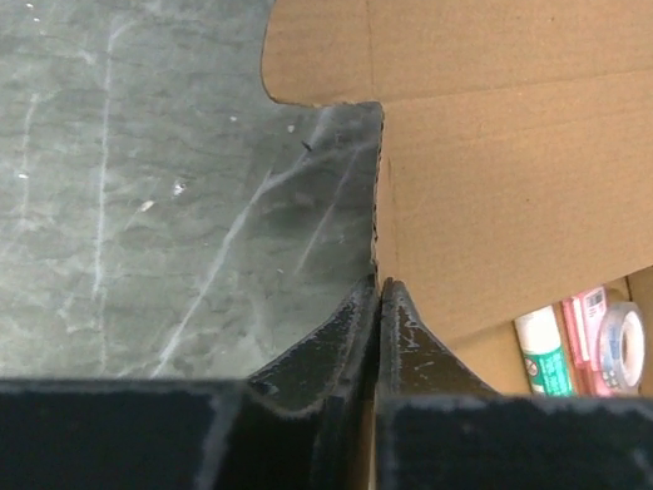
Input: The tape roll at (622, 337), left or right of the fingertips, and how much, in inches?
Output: Right by 4.7 in.
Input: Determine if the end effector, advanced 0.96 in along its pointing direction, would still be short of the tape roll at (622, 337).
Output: Yes.
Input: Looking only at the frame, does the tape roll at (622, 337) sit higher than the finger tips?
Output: No.
